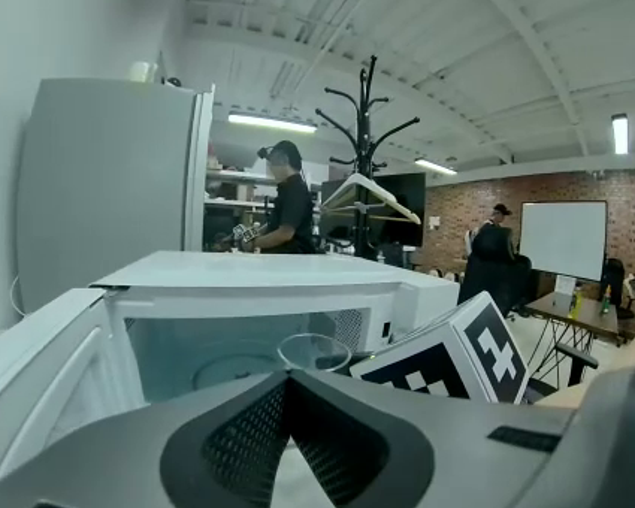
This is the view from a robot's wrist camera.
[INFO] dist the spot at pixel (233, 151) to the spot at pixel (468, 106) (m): 3.46
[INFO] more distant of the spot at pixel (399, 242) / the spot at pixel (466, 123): spot at pixel (466, 123)
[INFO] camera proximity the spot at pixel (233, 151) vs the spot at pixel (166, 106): spot at pixel (166, 106)
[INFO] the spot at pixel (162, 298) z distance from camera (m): 0.18
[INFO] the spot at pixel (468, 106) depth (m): 2.49
